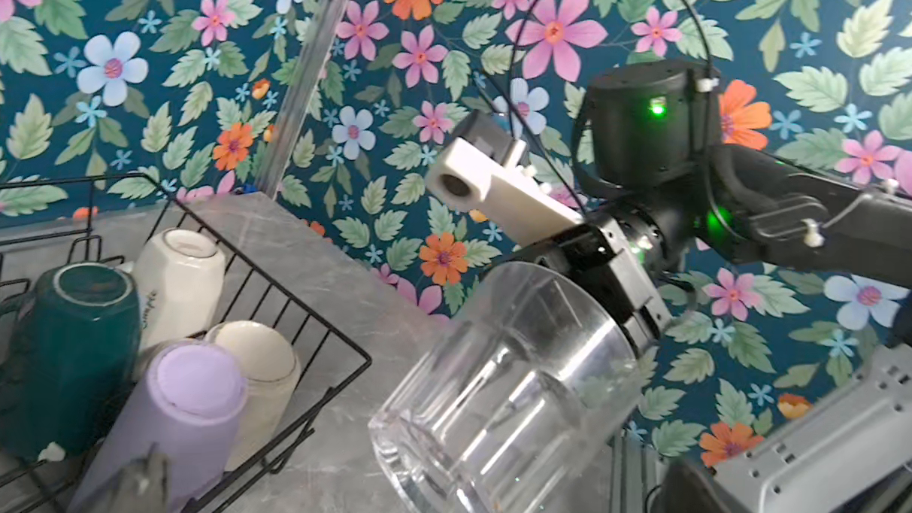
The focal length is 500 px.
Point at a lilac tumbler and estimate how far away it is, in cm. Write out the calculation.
Pixel: (189, 396)
Edge pixels: (121, 412), (222, 470)
Apparent size = √((222 - 121)² + (470 - 412)²) = 116 px
Actual size ≈ 6.7 cm
Depth = focal length · actual size / apparent size = 500 · 6.7 / 116 = 28.9 cm
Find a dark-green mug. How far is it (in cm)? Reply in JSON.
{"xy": [64, 374], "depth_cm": 33.1}
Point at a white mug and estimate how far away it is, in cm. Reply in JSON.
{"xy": [259, 349], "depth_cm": 41.9}
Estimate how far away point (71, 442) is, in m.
0.351
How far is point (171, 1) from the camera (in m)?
0.641
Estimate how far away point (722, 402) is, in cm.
72.2
